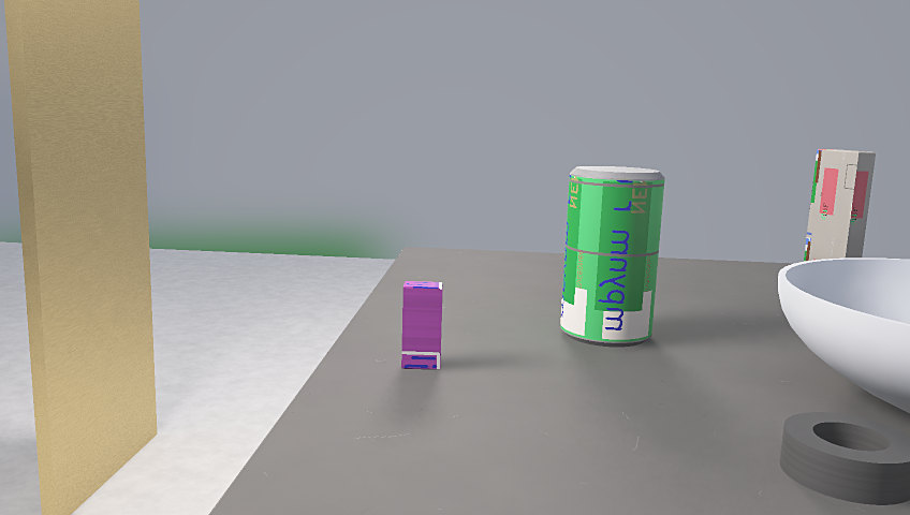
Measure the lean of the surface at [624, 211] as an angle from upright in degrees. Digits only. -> 0
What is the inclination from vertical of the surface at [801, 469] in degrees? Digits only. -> 0
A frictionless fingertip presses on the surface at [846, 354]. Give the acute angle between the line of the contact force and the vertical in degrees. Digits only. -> 58
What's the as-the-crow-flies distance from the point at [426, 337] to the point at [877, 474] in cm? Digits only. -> 25.1
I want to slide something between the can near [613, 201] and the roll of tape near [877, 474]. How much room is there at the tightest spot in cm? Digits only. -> 16.7
